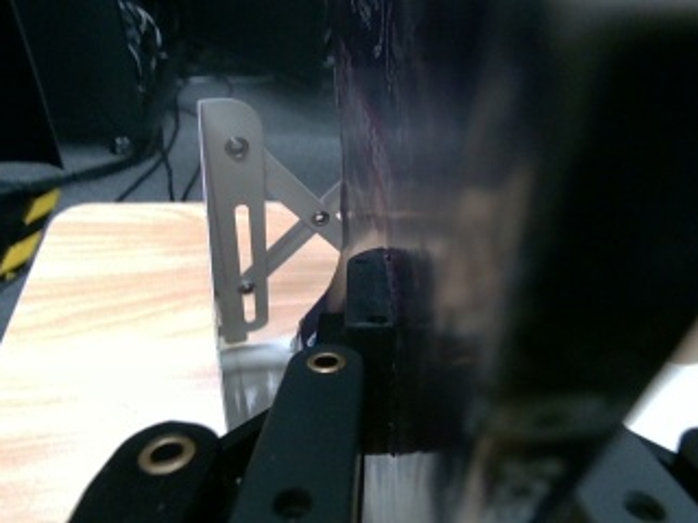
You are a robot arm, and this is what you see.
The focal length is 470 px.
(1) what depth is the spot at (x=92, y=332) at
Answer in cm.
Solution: 30 centimeters
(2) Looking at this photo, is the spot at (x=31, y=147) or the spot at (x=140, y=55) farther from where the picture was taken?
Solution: the spot at (x=140, y=55)
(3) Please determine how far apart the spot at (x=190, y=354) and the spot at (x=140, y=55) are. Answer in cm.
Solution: 132 centimeters
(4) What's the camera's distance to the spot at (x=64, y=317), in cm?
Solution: 30 centimeters
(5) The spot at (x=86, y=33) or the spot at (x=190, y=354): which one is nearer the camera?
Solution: the spot at (x=190, y=354)
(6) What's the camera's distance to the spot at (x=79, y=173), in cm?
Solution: 130 centimeters
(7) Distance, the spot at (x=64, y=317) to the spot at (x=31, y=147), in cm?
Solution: 94 centimeters
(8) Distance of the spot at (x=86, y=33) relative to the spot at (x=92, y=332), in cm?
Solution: 115 centimeters
